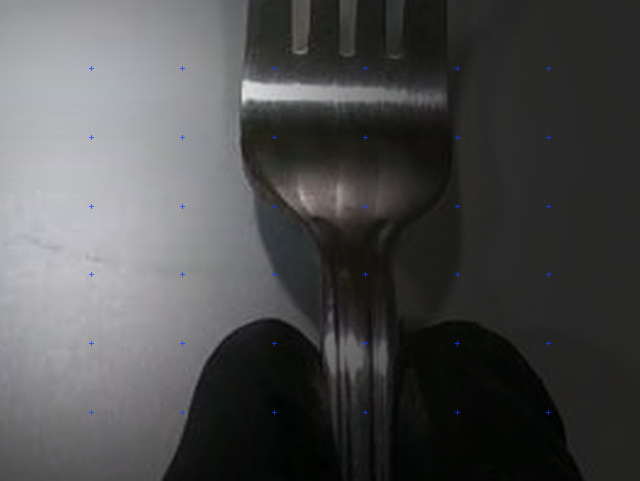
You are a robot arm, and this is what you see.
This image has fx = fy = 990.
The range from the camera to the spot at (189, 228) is 119 mm.
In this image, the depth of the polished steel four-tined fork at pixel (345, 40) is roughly 113 mm.
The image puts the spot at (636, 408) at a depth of 112 mm.
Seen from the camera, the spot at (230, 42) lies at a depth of 128 mm.
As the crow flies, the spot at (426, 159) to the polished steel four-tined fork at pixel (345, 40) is 17 mm.
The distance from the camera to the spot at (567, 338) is 115 mm.
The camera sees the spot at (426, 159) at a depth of 108 mm.
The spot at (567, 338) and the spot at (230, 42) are 56 mm apart.
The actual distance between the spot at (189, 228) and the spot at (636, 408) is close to 56 mm.
